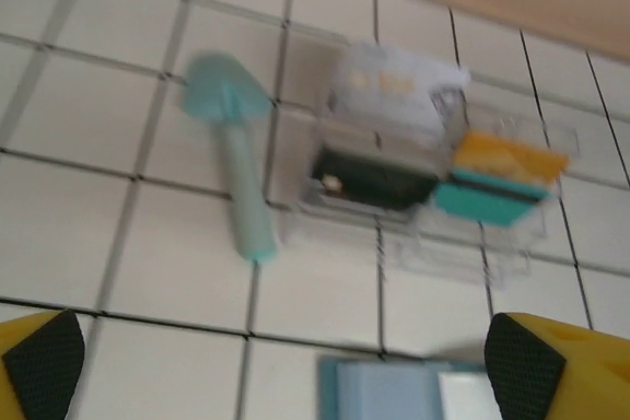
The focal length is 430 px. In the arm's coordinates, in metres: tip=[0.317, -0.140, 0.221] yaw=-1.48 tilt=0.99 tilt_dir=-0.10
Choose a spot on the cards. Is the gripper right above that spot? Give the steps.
Cards: at (378, 178)
Spot straight below the gripper: (187, 382)
Offset right in the picture ≈ 0.113 m
Offset up in the picture ≈ 0.129 m
Picture right, in the arm's axes = (cos(yaw), sin(yaw)) = (cos(-1.48), sin(-1.48)) = (0.091, -0.996)
Picture up, in the arm's axes = (-sin(yaw), cos(yaw)) = (0.996, 0.091)
Move = offset right × picture right + offset up × picture up = 0.113 × (0.091, -0.996) + 0.129 × (0.996, 0.091) = (0.139, -0.101) m
Target = tip + move = (0.317, -0.140) + (0.139, -0.101) = (0.456, -0.241) m
Length of the move = √(0.139² + (-0.101)²) = 0.172 m
Lined up (within 0.02 m)? 0.172 ≥ 0.02, so no
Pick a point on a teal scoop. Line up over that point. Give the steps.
Teal scoop: at (231, 144)
Spot straight below the gripper: (187, 382)
Offset right in the picture ≈ 0.014 m
Offset up in the picture ≈ 0.165 m
Picture right, in the arm's axes = (cos(yaw), sin(yaw)) = (cos(-1.48), sin(-1.48)) = (0.091, -0.996)
Picture up, in the arm's axes = (-sin(yaw), cos(yaw)) = (0.996, 0.091)
Move = offset right × picture right + offset up × picture up = 0.014 × (0.091, -0.996) + 0.165 × (0.996, 0.091) = (0.166, 0.001) m
Target = tip + move = (0.317, -0.140) + (0.166, 0.001) = (0.483, -0.139) m
Length of the move = √(0.166² + 0.001²) = 0.166 m
Already lined up (within 0.02 m)? 0.166 ≥ 0.02, so no
